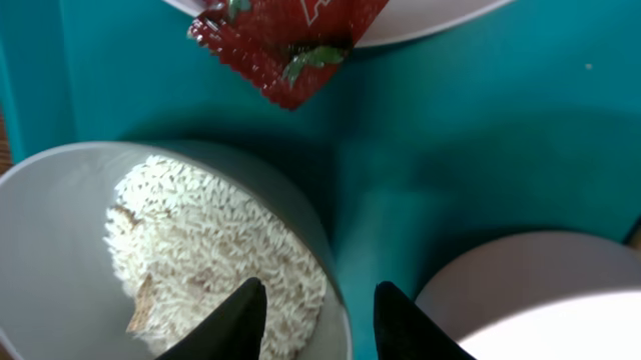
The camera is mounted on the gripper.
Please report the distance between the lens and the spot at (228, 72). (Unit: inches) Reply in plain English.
Somewhere near 4.8 inches.

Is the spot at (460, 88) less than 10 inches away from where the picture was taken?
Yes.

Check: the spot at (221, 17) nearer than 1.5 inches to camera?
No.

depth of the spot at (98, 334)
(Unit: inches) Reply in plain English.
That's 5.3 inches.

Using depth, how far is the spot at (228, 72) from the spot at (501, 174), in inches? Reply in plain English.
That's roughly 4.3 inches.

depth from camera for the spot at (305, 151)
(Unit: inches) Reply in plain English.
5.0 inches, roughly.

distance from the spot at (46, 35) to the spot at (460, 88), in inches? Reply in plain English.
Somewhere around 6.0 inches.

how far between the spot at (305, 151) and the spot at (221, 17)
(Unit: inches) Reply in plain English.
Somewhere around 2.4 inches.

